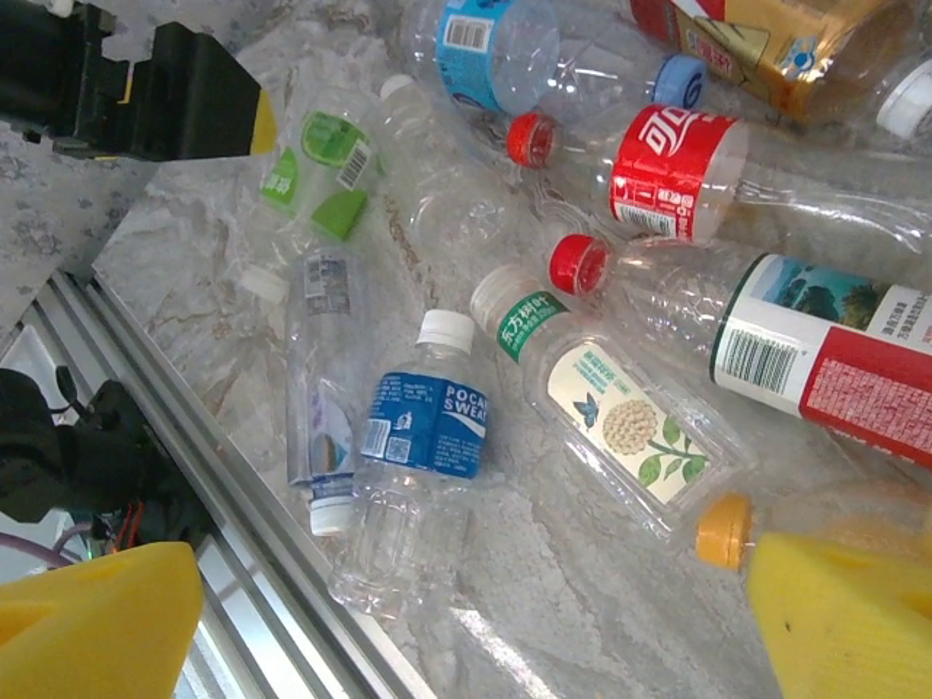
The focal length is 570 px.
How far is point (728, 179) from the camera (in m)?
0.260
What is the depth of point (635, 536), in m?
0.281
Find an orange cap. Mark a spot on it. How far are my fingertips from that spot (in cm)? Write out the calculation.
Where the fingertips would meet: at (474, 565), depth ≈ 9.3 cm
Orange cap: at (724, 529), depth ≈ 22.3 cm
Ahead = object depth - fingertip depth = 22.3 - 9.3 = 13.0 cm
Right of the fingertips ≈ 10.0 cm
Down from the fingertips ≈ 3.5 cm
Straight-line distance = √(ahead² + right² + down²) = √(13.0² + 10.0² + 3.5²) = 16.8 cm
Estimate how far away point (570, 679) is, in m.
0.274
